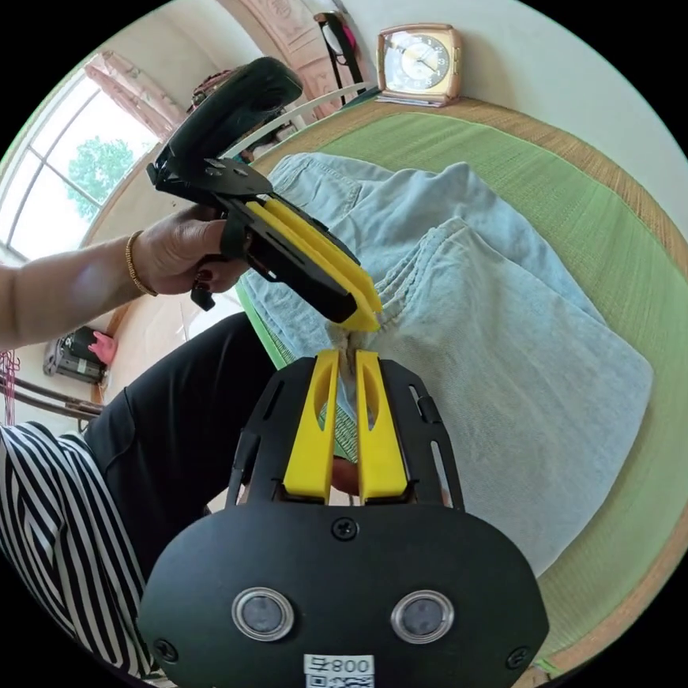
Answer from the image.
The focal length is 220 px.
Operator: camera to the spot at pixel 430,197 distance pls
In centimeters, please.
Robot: approx. 28.9 centimetres
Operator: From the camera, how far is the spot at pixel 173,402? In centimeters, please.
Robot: approx. 27.6 centimetres
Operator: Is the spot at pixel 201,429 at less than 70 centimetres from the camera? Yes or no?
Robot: yes
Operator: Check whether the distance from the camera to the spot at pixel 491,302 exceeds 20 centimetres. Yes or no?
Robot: yes
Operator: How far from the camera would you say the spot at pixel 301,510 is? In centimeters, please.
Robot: approx. 4.5 centimetres
